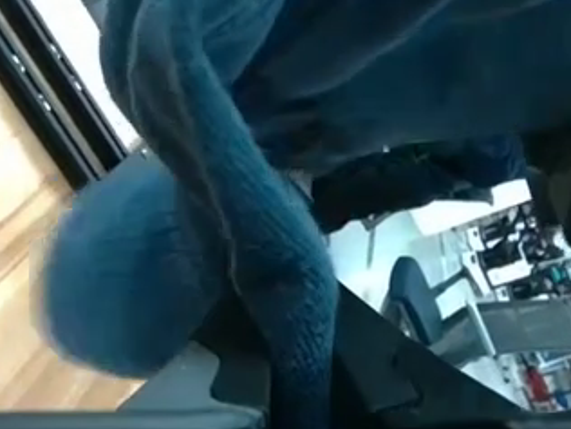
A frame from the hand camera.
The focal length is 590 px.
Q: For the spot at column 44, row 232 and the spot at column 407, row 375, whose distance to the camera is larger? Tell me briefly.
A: The spot at column 44, row 232.
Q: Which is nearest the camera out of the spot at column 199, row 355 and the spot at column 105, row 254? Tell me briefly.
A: The spot at column 199, row 355 is the nearer one.
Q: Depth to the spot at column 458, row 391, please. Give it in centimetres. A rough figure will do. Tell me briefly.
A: I'd estimate 6 cm.
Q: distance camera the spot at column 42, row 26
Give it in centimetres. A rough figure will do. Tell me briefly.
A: It's about 49 cm away.
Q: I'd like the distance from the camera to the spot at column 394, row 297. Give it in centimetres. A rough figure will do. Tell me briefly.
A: I'd say 283 cm.
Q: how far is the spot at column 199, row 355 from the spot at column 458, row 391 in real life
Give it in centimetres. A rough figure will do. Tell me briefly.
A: I get 3 cm.
